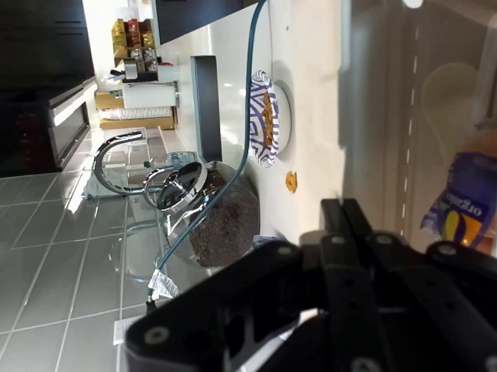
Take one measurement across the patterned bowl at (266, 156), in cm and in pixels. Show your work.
Physical span ≈ 13.0 cm
Edges: (269, 77), (271, 165)
Apparent span = √((271 − 269)² + (165 − 77)²) = 88 px
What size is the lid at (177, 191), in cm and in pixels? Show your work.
Physical span ≈ 12.3 cm
Edges: (163, 210), (199, 163)
Apparent span = √((199 − 163)² + (210 − 163)²) = 59 px
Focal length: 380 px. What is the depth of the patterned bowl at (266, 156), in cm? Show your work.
Depth = focal length × physical span ÷ apparent span = 380 × 13.0 ÷ 88 = 56.1 cm
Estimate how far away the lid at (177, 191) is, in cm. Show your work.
Depth = focal length × physical span ÷ apparent span = 380 × 12.3 ÷ 59 = 79.2 cm
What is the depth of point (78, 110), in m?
2.936
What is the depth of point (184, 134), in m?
2.256
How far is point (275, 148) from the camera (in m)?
0.550
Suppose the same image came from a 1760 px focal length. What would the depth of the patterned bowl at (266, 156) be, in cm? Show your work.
Depth = focal length × physical span ÷ apparent span = 1760 × 13.0 ÷ 88 = 260.0 cm
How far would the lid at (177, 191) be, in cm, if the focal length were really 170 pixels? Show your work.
Depth = focal length × physical span ÷ apparent span = 170 × 12.3 ÷ 59 = 35.4 cm
